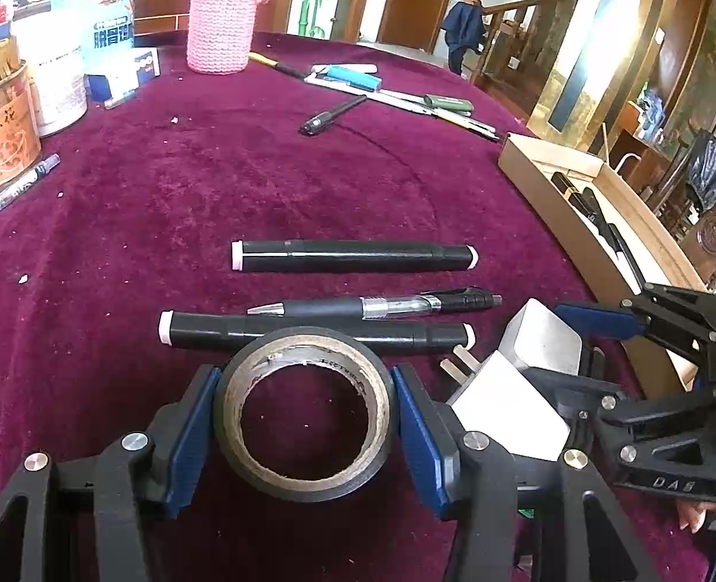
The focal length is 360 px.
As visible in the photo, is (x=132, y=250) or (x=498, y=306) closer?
(x=132, y=250)

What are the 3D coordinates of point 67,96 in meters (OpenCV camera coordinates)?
(-0.238, -0.165, 0.194)

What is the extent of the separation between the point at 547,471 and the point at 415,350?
9.7cm

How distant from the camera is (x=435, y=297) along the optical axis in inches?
7.42

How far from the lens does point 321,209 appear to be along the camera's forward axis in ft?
0.729

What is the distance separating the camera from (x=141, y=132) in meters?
0.229

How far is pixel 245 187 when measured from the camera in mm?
217

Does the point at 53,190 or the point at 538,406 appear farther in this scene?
the point at 53,190

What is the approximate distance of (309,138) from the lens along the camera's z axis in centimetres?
28.0

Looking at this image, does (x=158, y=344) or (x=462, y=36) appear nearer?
(x=158, y=344)

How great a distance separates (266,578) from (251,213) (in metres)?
0.187

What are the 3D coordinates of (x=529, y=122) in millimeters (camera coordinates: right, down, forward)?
(1159, -1062, 1967)

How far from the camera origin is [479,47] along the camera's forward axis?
104.16 inches

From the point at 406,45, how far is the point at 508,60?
1.920 metres

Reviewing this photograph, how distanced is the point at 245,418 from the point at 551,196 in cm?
30.3

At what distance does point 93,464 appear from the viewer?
5.9 centimetres

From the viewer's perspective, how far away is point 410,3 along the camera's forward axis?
3.624 metres

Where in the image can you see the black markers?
(293, 321)
